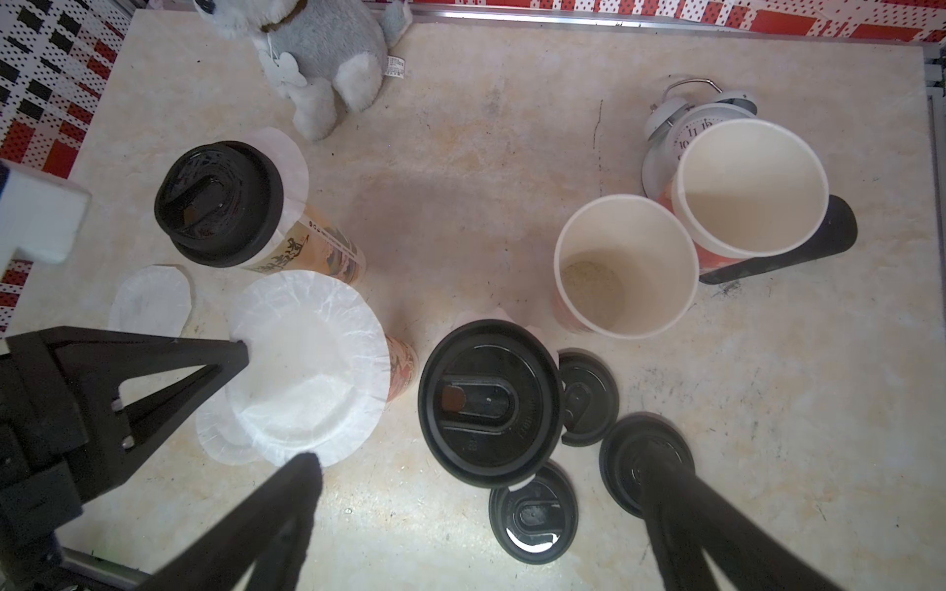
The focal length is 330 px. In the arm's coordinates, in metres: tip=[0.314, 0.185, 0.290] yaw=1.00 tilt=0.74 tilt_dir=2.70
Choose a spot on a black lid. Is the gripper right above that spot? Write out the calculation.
Black lid: at (490, 384)
Where the gripper would land: (497, 436)
Error right in the image: about -0.004 m
Error up in the image: about 0.026 m
Image right, in the arm's axes = (cos(yaw), sin(yaw)) = (cos(1.00), sin(1.00)) = (0.540, 0.841)
Image up, in the arm's axes = (-sin(yaw), cos(yaw)) = (-0.841, 0.540)
Move = error right * image right + error up * image up = -0.004 * (0.540, 0.841) + 0.026 * (-0.841, 0.540) = (-0.024, 0.011) m
Goal = tip + move = (0.314, 0.185) + (-0.024, 0.011) = (0.290, 0.196) m
Distance to move = sqrt((-0.024)^2 + 0.011^2) = 0.026 m
Lined up (within 0.02 m)? 0.026 >= 0.02, so no
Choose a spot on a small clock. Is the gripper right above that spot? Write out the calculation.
Small clock: at (678, 121)
Where the gripper would land: (497, 436)
Error right in the image: about 0.186 m
Error up in the image: about 0.280 m
Image right, in the arm's axes = (cos(yaw), sin(yaw)) = (cos(1.00), sin(1.00)) = (0.540, 0.841)
Image up, in the arm's axes = (-sin(yaw), cos(yaw)) = (-0.841, 0.540)
Move = error right * image right + error up * image up = 0.186 * (0.540, 0.841) + 0.280 * (-0.841, 0.540) = (-0.135, 0.308) m
Goal = tip + move = (0.314, 0.185) + (-0.135, 0.308) = (0.179, 0.493) m
Distance to move = sqrt((-0.135)^2 + 0.308^2) = 0.336 m
Lined up (within 0.02 m)? 0.336 >= 0.02, so no
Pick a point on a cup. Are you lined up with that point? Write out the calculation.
Cup: at (747, 189)
Where the gripper would land: (497, 436)
Error right in the image: about 0.180 m
Error up in the image: about 0.155 m
Image right, in the arm's axes = (cos(yaw), sin(yaw)) = (cos(1.00), sin(1.00)) = (0.540, 0.841)
Image up, in the arm's axes = (-sin(yaw), cos(yaw)) = (-0.841, 0.540)
Move = error right * image right + error up * image up = 0.180 * (0.540, 0.841) + 0.155 * (-0.841, 0.540) = (-0.033, 0.235) m
Goal = tip + move = (0.314, 0.185) + (-0.033, 0.235) = (0.281, 0.420) m
Distance to move = sqrt((-0.033)^2 + 0.235^2) = 0.237 m
Lined up (within 0.02 m)? 0.237 >= 0.02, so no
